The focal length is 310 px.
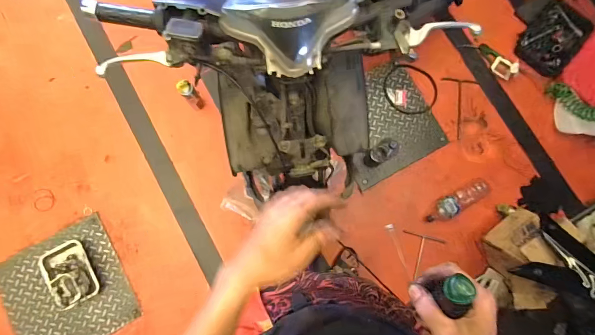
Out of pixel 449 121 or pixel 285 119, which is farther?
pixel 449 121

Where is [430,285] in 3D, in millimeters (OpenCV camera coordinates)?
(141, 124, 329)

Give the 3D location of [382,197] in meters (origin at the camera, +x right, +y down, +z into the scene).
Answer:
(0.418, 0.149, 1.527)

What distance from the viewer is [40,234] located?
1430mm

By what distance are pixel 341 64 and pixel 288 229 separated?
0.41 metres

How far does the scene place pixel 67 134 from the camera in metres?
1.52

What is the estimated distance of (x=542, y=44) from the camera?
5.514 feet

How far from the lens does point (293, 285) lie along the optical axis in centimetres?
56.3

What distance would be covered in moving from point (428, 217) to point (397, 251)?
0.22 metres

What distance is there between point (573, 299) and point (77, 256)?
2001 millimetres

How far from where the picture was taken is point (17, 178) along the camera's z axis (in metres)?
1.46

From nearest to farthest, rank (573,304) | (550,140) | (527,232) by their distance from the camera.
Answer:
(573,304)
(527,232)
(550,140)

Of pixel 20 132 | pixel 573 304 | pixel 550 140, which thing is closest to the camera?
pixel 573 304

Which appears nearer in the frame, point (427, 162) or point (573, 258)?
point (573, 258)

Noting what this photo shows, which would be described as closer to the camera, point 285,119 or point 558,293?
point 285,119

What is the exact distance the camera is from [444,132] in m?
1.59

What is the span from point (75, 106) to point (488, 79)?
7.155ft

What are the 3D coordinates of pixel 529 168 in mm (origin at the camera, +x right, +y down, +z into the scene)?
(1156, 4, 1560)

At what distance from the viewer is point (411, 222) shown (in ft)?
4.96

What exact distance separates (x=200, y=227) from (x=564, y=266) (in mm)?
1503

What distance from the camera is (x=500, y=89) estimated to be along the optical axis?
1.68 m

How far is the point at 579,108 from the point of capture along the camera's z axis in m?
1.61

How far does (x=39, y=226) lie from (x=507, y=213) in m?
2.19
